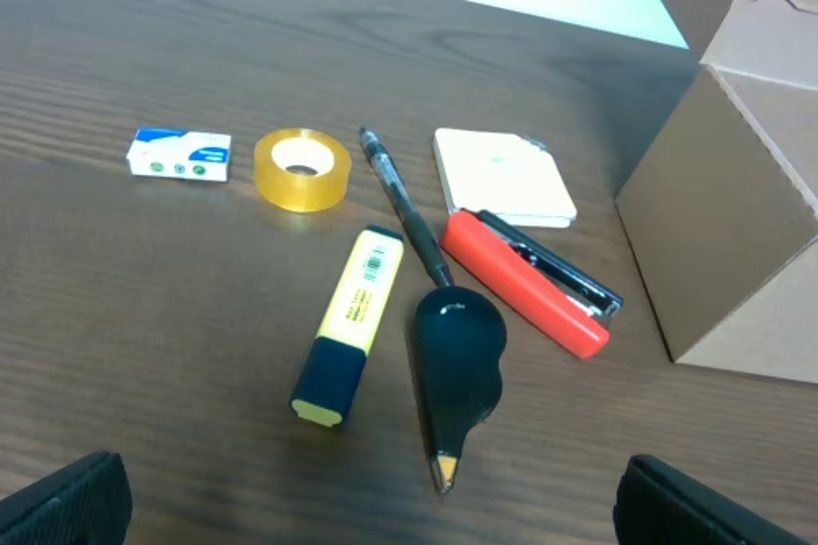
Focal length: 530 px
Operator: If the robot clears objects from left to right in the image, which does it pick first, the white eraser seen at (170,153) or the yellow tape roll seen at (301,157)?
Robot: The white eraser
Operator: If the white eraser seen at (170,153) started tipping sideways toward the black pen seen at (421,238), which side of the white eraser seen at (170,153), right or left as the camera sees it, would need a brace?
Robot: Right
